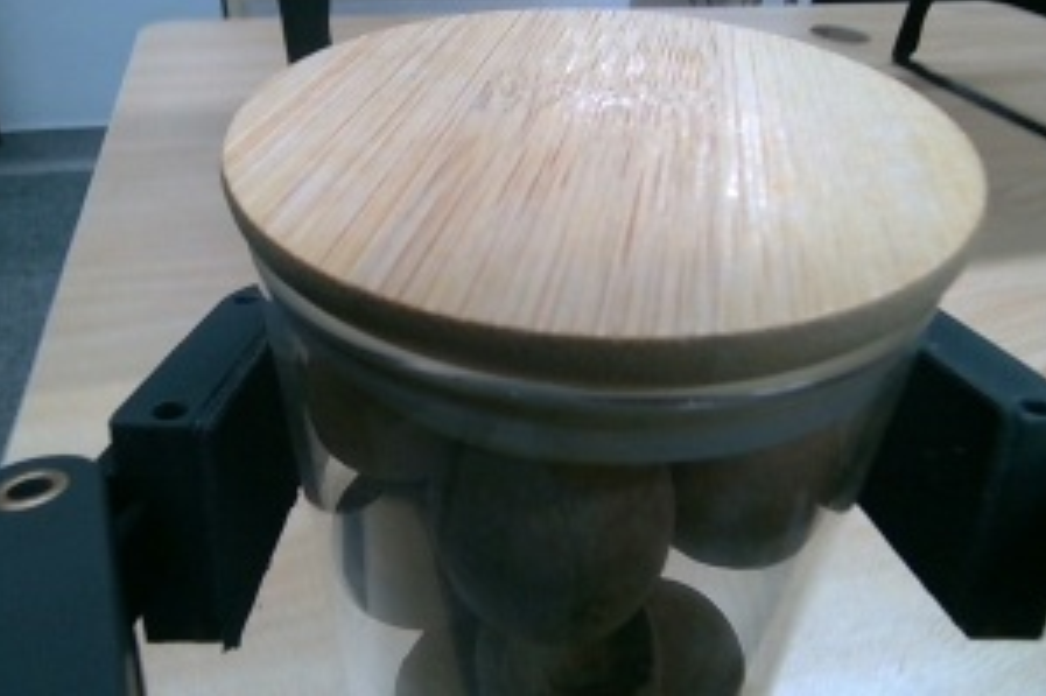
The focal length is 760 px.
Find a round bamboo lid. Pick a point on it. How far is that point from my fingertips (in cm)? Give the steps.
Where the fingertips would meet: at (548, 327), depth ≈ 11.4 cm
Round bamboo lid: at (613, 197), depth ≈ 6.2 cm
Ahead = object depth - fingertip depth = 6.2 - 11.4 = -5.2 cm
Right of the fingertips ≈ 0.1 cm
Down from the fingertips ≈ -1.4 cm
Distance = √(ahead² + right² + down²) = √((-5.2)² + 0.1² + (-1.4)²) = 5.4 cm
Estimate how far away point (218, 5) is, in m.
1.623
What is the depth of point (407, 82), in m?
0.082
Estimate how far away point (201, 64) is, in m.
0.563
